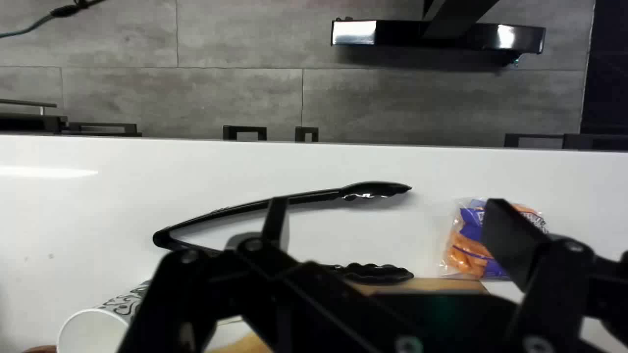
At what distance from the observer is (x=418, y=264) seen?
41.9 centimetres

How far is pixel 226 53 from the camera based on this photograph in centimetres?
134.4

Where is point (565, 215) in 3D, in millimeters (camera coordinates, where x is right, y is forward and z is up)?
(271, 392, -41)

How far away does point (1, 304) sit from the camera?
0.501 meters

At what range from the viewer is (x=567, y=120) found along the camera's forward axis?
124.8 cm

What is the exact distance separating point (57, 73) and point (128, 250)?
1326 millimetres

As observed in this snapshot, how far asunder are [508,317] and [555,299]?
0.012 metres

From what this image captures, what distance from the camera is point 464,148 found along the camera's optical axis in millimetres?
395

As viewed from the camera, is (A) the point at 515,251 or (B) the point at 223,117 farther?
(B) the point at 223,117

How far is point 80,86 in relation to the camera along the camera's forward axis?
1.414m

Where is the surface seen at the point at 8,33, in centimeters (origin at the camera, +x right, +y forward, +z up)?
(-120.0, 140.5, 56.4)

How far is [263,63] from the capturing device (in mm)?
1335

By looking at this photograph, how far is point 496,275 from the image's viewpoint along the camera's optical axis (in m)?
0.393

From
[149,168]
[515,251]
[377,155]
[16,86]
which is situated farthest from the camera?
[16,86]

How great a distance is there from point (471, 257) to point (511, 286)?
6.8 cm

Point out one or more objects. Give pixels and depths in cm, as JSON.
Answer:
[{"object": "counter", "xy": [113, 201], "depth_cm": 45.8}]

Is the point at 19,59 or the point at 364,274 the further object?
the point at 19,59

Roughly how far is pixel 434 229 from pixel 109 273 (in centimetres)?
41.6
